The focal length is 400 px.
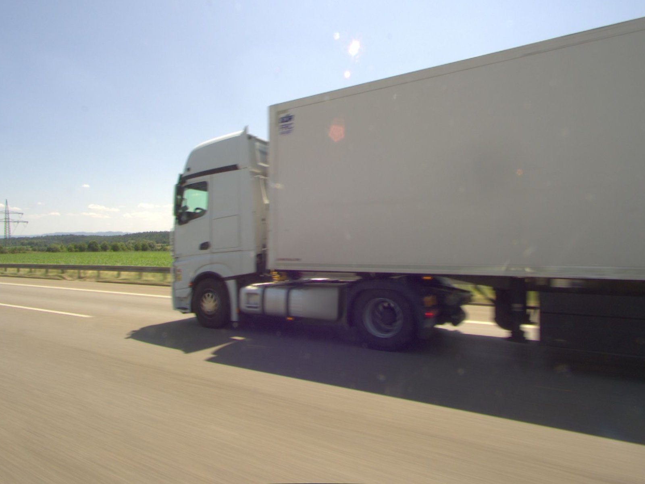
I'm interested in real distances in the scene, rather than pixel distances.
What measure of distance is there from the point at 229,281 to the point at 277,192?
196 centimetres

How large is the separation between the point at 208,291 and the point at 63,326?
301cm

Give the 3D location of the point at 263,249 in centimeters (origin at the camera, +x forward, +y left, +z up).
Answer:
(729, 110, -13)

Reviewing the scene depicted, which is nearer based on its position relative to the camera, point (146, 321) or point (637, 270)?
point (637, 270)

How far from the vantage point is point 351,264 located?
628cm

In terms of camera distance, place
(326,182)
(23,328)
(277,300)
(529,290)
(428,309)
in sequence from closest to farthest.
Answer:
(529,290) < (428,309) < (326,182) < (277,300) < (23,328)

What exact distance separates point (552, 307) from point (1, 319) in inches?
411

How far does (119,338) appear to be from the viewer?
22.4 feet

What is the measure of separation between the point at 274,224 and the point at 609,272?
4.91 m

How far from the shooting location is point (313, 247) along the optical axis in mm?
6670

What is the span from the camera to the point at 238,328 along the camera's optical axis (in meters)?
7.46

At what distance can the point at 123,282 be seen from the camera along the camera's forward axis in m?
19.8

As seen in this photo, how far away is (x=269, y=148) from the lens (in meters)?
7.24

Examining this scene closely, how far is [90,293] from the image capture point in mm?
14721

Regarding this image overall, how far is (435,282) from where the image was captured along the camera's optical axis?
7.17 meters

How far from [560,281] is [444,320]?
5.20 ft

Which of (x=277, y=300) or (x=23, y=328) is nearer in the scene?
(x=277, y=300)

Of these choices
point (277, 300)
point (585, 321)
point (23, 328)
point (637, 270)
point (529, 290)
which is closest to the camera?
point (637, 270)

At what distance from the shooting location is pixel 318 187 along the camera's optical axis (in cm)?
664

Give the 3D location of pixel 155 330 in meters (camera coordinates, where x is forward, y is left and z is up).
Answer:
(7.55, 3.23, -1.64)

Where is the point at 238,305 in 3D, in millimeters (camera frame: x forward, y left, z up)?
(7404, 1587, -1151)

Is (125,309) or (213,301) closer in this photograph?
(213,301)

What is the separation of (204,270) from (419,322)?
14.6 feet
